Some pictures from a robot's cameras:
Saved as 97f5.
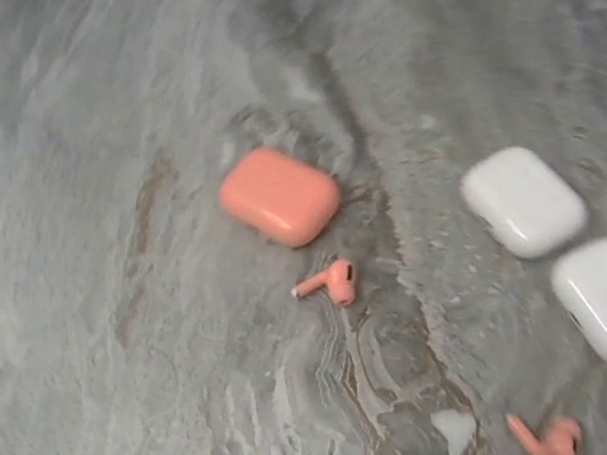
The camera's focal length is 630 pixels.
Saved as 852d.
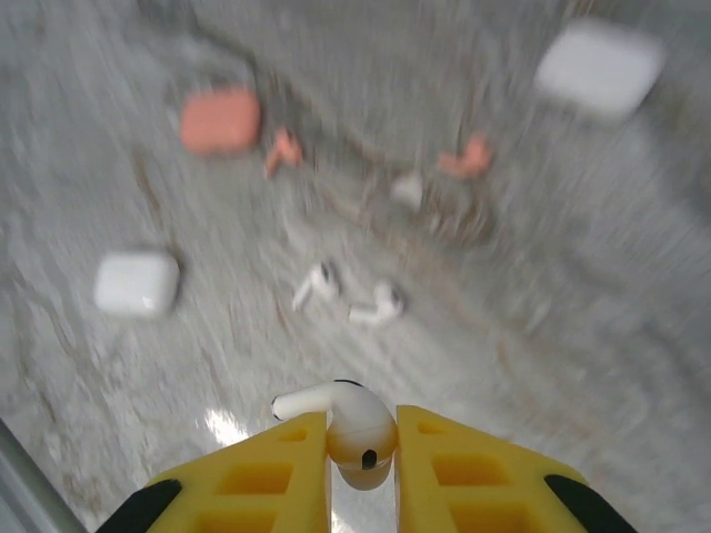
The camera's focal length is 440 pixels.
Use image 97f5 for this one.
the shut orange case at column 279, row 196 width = 0.060 meters
